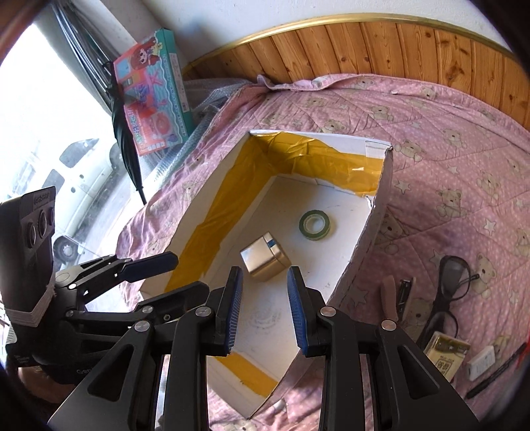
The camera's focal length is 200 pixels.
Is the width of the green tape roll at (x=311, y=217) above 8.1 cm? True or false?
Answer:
False
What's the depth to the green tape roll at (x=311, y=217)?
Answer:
The depth is 31.4 cm.
